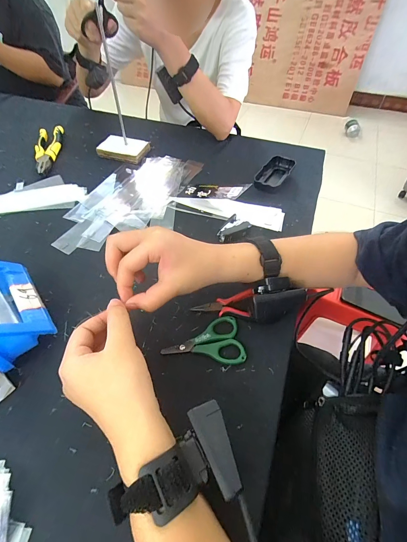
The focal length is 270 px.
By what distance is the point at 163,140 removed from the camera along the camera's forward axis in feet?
2.186

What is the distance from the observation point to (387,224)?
358 mm

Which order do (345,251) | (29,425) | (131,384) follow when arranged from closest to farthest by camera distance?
(131,384) → (29,425) → (345,251)

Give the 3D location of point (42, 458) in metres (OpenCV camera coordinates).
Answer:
(-0.152, 0.177, 0.259)

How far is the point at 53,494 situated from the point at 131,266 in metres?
0.214

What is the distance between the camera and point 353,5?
1.838 metres

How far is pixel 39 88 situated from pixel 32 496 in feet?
4.653

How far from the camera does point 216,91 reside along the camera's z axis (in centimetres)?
55.9

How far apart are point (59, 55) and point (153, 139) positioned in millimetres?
784

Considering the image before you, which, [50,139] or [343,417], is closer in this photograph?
[343,417]

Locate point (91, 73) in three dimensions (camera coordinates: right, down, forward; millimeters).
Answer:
(-271, -478, 645)

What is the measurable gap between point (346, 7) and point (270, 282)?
8.491 ft

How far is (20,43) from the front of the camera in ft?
3.355

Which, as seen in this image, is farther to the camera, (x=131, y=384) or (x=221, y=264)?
(x=221, y=264)

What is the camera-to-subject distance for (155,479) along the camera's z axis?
0.610 ft

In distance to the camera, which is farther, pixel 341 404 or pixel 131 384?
pixel 341 404

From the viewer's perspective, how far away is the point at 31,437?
0.269 m

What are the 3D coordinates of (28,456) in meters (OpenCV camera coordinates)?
(-0.165, 0.175, 0.258)

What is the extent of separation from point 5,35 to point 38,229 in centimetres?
111.3

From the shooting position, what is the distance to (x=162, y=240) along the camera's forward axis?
0.274 meters

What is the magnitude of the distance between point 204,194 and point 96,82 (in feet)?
1.520

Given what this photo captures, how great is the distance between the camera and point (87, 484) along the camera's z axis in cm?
24.8

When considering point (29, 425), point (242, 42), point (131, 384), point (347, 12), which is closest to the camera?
point (131, 384)
